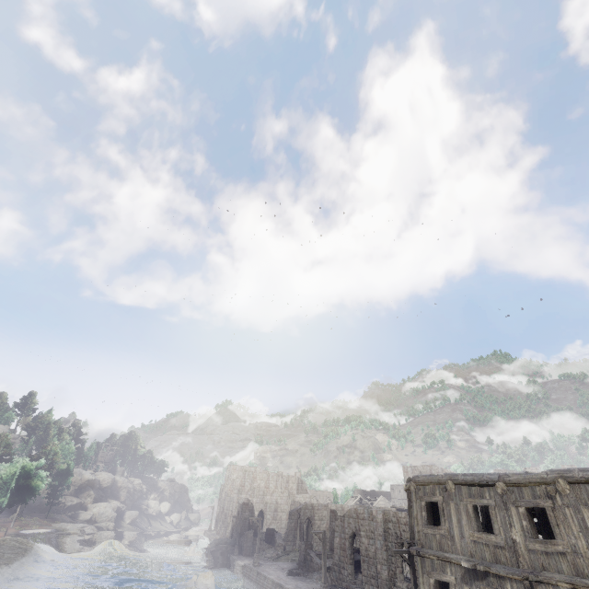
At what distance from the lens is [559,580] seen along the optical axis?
31.2ft

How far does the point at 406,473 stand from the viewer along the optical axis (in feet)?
162

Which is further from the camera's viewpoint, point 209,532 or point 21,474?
point 209,532

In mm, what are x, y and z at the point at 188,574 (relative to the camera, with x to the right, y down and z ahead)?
(-14178, 37379, 39281)

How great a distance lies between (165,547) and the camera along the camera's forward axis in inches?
2003

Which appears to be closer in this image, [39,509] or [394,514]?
[394,514]

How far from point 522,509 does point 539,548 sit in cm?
112

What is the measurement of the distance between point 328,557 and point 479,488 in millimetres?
35206

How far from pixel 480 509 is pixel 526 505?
9032 mm

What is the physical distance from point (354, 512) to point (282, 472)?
174 ft

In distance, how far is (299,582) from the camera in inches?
1192

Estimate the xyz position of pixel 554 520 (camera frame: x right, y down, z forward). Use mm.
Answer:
(8973, 7798, 10164)

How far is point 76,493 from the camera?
258 ft

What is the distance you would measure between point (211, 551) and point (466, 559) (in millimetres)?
47762

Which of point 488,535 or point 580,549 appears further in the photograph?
point 488,535

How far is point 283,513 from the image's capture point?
6569cm

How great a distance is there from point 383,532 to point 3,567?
40.7 meters

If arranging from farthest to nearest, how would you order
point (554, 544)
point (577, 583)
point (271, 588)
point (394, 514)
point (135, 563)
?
point (135, 563) > point (271, 588) > point (394, 514) > point (554, 544) > point (577, 583)

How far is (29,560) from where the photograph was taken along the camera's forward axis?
1410 inches

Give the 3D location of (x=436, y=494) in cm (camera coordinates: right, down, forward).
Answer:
(672, 946, 1392)

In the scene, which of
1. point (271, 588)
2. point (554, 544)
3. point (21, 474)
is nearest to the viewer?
point (554, 544)

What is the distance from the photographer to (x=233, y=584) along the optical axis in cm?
3488

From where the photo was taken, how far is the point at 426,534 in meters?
13.6
